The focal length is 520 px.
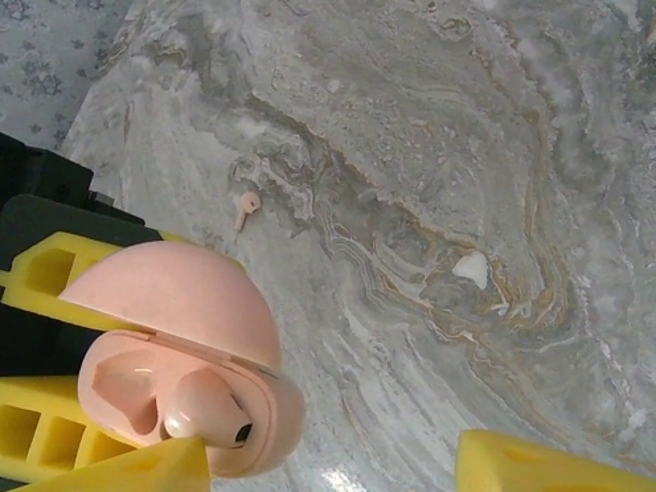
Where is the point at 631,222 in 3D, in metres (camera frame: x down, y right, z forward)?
(-0.011, 0.146, 0.247)

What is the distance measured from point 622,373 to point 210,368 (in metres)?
0.209

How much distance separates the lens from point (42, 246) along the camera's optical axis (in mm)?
117

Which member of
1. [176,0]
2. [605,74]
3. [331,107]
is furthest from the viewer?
[176,0]

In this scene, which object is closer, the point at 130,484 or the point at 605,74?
the point at 130,484

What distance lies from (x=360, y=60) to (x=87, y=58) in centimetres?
43.3

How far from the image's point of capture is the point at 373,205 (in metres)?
0.335

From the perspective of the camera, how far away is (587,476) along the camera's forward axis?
2.79 inches

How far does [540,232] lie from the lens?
0.887 ft

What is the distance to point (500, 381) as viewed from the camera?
10.29 inches

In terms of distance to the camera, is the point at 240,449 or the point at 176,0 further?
the point at 176,0

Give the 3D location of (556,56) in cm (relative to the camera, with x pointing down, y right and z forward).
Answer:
(-10.6, 12.8, 29.1)

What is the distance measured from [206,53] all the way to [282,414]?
1.504ft

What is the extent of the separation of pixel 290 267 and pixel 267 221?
0.045 meters

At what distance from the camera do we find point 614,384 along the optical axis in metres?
0.233

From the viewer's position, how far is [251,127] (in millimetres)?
424

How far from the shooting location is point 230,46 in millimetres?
470

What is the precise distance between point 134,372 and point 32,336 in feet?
0.196

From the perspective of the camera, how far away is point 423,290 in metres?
0.299

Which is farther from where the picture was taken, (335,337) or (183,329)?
(335,337)

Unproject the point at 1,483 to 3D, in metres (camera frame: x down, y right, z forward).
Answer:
(0.052, -0.072, 0.111)

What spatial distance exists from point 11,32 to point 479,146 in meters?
0.556

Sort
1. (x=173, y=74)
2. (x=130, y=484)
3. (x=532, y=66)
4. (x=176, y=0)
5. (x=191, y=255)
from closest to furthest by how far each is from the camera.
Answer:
(x=130, y=484) < (x=191, y=255) < (x=532, y=66) < (x=173, y=74) < (x=176, y=0)
